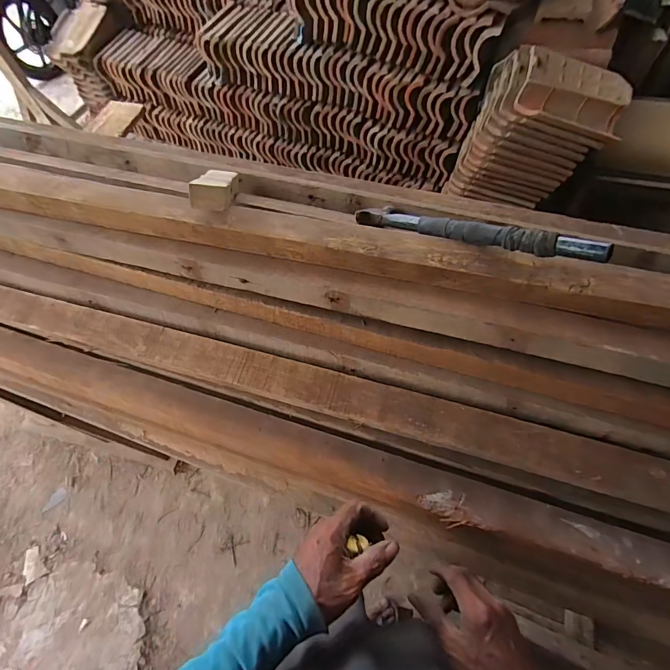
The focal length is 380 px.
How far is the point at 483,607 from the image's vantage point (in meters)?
0.401

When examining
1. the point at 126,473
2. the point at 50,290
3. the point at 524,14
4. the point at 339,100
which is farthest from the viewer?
the point at 339,100

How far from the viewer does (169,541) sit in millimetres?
1295

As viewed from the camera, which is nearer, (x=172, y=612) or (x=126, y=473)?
(x=172, y=612)

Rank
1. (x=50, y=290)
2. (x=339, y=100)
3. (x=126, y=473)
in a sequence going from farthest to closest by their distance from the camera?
(x=339, y=100)
(x=126, y=473)
(x=50, y=290)

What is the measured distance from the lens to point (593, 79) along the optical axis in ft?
3.733

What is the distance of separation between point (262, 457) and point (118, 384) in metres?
0.252

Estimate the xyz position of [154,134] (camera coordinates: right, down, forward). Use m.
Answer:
(-1.061, -1.179, 2.251)

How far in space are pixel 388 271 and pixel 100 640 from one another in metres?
1.398

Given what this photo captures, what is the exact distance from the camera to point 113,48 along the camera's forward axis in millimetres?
2028

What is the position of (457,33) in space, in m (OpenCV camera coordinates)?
(0.399, -0.979, 1.248)

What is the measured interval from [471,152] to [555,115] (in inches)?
11.06

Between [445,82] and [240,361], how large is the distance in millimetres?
1374

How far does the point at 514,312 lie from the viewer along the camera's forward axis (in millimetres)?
482

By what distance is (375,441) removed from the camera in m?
0.548

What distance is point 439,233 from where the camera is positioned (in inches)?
20.43

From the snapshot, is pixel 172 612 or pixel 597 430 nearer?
pixel 597 430

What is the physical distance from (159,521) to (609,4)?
2.179 metres

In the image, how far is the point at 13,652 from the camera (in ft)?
3.701

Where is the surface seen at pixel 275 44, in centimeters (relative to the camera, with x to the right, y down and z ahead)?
(-24.2, -117.9, 156.0)

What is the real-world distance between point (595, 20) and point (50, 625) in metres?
2.451

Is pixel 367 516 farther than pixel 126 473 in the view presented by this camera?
No

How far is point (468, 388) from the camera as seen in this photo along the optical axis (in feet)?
1.685
